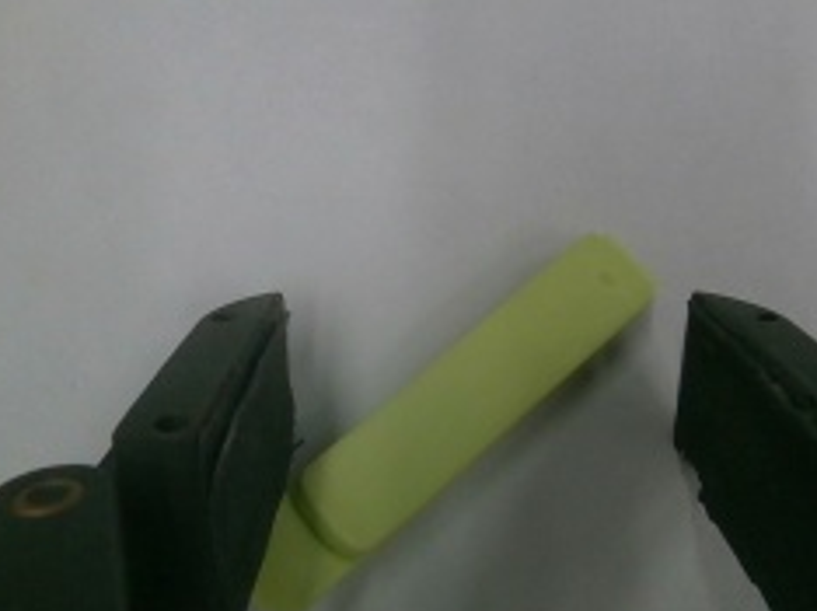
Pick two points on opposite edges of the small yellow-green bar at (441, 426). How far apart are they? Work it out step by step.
True size ≈ 1.3 cm
Opposite edges: (406, 387), (473, 463)
Size in pixels = √((473 - 406)² + (463 - 387)²) = 101 px
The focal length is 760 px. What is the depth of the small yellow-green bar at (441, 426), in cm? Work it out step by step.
Depth = focal length · true size / size in pixels = 760 · 1.3 / 101 = 9.8 cm
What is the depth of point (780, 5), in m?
0.130
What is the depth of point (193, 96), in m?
0.122
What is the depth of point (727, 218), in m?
0.118
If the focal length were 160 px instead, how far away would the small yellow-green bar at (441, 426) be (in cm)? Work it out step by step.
Depth = focal length · true size / size in pixels = 160 · 1.3 / 101 = 2.1 cm
